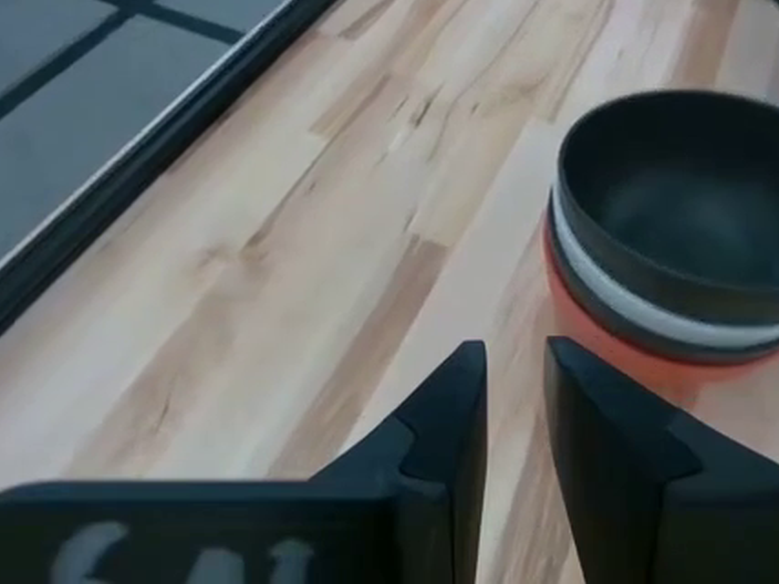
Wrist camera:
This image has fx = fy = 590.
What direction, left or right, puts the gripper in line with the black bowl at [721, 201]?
right
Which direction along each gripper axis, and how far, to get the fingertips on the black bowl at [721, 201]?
right: 5.5 inches / down: 1.1 inches / forward: 9.1 inches
